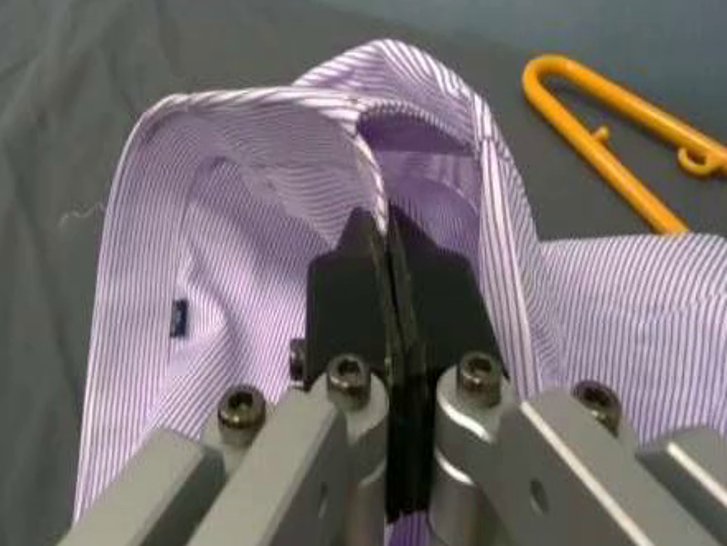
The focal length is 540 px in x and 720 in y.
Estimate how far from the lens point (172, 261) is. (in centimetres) approx. 20.3 centimetres
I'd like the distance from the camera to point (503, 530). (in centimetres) approx. 9.5 centimetres
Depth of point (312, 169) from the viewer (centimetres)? approx. 17.3 centimetres
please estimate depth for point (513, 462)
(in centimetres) approx. 8.3 centimetres
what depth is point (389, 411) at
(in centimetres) approx. 9.7 centimetres
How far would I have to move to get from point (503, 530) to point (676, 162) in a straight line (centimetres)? approx. 32.6 centimetres
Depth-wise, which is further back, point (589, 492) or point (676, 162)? point (676, 162)
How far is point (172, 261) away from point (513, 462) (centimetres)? approx. 15.6 centimetres
